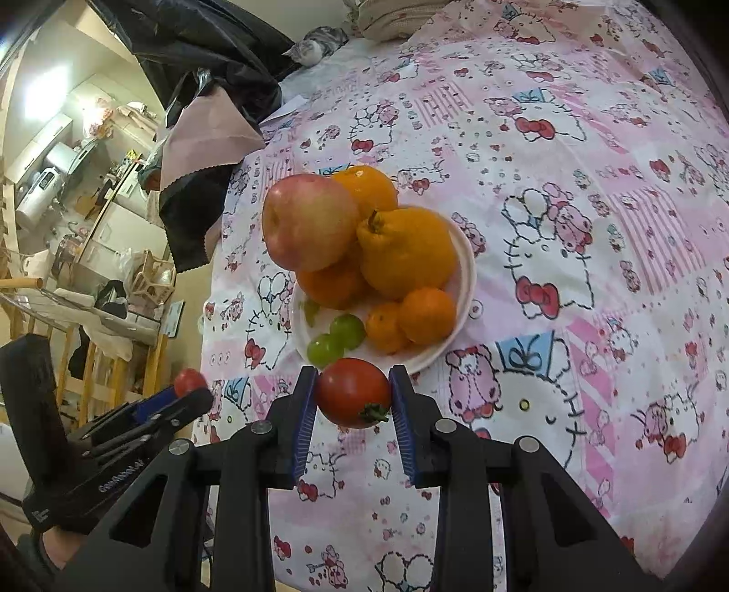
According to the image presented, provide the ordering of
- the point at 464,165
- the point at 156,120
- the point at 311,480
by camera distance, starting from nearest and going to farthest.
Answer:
the point at 311,480 < the point at 464,165 < the point at 156,120

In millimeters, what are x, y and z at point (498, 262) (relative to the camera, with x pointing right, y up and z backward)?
(134, 37, -233)

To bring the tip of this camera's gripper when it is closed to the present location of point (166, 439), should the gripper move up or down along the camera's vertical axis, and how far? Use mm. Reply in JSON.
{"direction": "down", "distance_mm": 46}

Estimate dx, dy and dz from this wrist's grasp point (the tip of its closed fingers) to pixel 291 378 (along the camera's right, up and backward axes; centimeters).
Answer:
(-6.9, -4.7, -16.9)

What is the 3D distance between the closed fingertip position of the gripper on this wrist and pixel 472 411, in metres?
0.126

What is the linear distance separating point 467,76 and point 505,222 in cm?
31.4

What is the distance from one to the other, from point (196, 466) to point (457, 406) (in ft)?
0.639

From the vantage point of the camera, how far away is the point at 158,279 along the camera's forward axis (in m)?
1.837

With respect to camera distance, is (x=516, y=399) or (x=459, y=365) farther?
(x=459, y=365)

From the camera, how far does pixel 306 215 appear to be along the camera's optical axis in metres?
0.186

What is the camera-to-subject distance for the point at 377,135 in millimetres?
400

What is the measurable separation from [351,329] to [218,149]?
515mm

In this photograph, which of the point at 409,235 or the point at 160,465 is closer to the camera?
the point at 160,465

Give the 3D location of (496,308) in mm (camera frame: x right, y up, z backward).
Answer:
(123, -5, -220)

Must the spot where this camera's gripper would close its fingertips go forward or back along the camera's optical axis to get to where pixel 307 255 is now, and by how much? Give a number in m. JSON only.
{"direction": "forward", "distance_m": 0.070}

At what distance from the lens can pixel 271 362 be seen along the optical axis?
317 mm

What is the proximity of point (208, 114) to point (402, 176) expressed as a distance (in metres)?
0.564

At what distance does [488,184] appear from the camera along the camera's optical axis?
10.39 inches

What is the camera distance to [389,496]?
19.7 centimetres

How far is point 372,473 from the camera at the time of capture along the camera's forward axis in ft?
0.707

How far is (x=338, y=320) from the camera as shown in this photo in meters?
0.270

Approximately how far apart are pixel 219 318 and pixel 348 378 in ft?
1.190

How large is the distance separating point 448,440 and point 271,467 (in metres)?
0.051

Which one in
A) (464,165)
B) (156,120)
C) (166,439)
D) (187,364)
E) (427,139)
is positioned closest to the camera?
(166,439)

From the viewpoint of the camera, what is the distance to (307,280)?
270 mm

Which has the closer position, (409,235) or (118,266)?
(409,235)

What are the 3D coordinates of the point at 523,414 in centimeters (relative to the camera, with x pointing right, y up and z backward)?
(12.9, -8.5, -17.3)
